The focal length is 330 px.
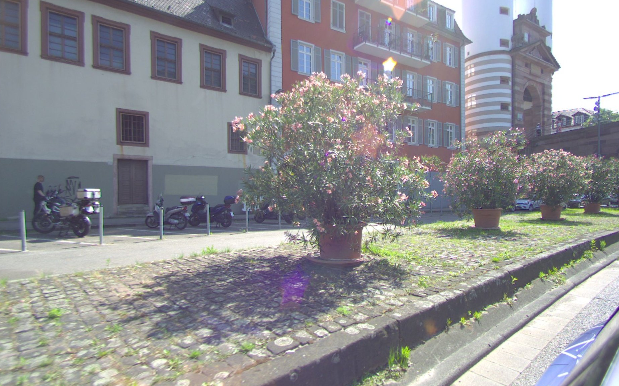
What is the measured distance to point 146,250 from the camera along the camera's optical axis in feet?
27.9

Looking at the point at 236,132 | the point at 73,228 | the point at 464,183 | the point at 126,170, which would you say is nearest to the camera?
the point at 236,132

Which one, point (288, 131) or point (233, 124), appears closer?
point (288, 131)

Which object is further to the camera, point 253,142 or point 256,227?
point 256,227

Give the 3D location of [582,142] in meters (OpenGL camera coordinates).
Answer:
(23.79, 4.20, -29.07)

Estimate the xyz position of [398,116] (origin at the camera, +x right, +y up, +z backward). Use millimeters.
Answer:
(1260, 1044, -4683)

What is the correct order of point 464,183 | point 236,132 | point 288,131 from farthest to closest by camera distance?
1. point 464,183
2. point 236,132
3. point 288,131

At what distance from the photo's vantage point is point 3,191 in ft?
42.7

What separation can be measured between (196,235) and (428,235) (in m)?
7.72

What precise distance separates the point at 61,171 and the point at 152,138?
4.03m

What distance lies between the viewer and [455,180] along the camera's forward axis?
934 centimetres

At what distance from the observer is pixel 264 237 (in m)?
11.6

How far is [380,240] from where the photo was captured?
7.50m

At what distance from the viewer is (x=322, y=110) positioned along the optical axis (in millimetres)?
4430

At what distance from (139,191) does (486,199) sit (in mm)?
14997

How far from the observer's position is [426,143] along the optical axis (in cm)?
2866

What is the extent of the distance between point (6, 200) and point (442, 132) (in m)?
29.8

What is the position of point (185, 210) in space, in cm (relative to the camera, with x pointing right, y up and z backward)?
(-475, -64, -1263)

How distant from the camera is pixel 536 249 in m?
6.13

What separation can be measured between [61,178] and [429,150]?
25.9 meters

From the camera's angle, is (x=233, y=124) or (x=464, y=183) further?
(x=464, y=183)

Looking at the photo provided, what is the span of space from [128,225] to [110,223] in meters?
1.17

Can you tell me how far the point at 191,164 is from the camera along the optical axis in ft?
57.8
